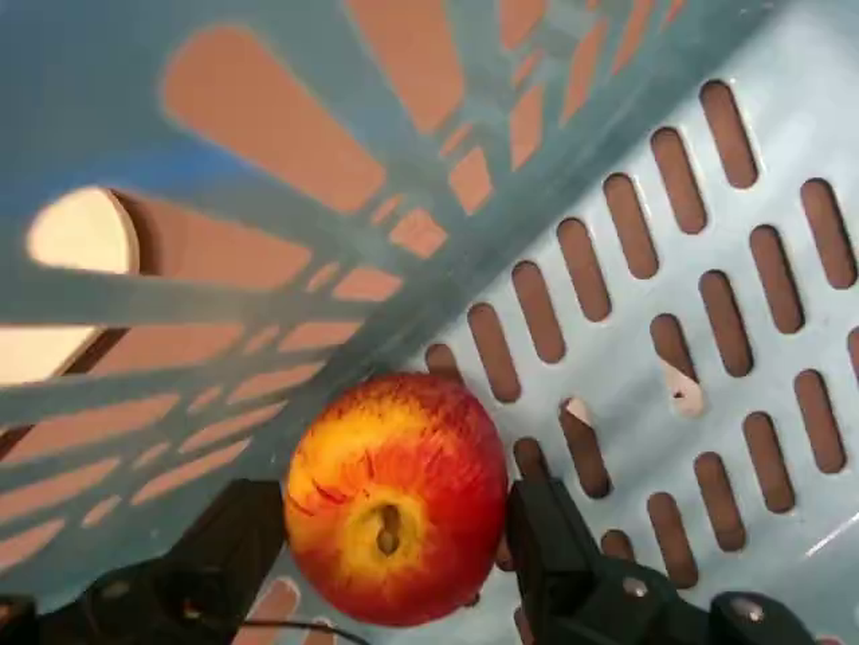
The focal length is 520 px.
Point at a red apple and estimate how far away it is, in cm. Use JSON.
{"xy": [392, 501], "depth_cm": 11.9}
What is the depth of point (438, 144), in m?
0.10
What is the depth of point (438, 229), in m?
0.14
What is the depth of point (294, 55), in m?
0.05
